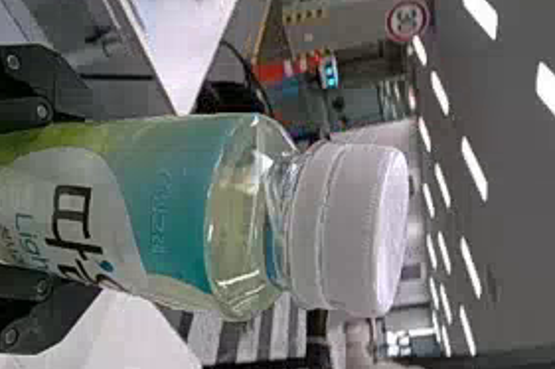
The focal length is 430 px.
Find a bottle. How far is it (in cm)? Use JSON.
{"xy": [174, 210], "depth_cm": 9.1}
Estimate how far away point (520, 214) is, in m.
4.52
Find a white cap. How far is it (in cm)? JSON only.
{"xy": [346, 231], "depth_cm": 8.8}
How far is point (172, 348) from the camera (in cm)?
68.0
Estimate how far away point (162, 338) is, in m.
0.66
